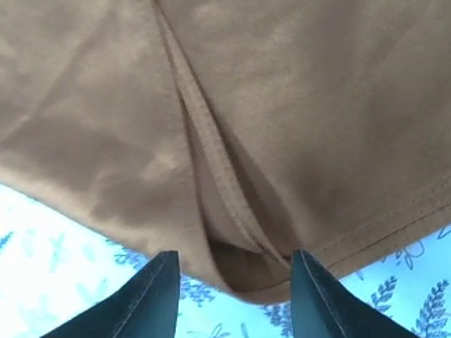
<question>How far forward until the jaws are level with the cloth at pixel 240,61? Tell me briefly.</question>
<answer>8.9 cm forward.</answer>
